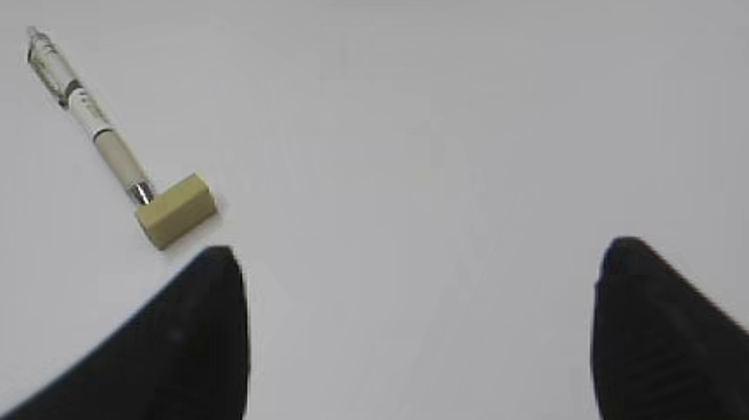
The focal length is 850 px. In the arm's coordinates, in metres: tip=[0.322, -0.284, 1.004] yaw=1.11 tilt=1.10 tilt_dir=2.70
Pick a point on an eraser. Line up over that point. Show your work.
Eraser: pixel (175, 210)
Where the gripper would land: below the image
Offset right in the image: about -0.110 m
Offset up in the image: about 0.151 m
Image right, in the arm's axes = (cos(yaw), sin(yaw)) = (cos(1.11), sin(1.11)) = (0.445, 0.896)
Image up, in the arm's axes = (-sin(yaw), cos(yaw)) = (-0.896, 0.445)
Move = offset right * image right + offset up * image up = -0.110 * (0.445, 0.896) + 0.151 * (-0.896, 0.445) = (-0.184, -0.031) m
New position = tip + move = (0.322, -0.284) + (-0.184, -0.031) = (0.138, -0.315) m
Length of the move = sqrt((-0.184)^2 + (-0.031)^2) = 0.187 m
Lined up already (within 0.02 m)? 0.187 >= 0.02, so no
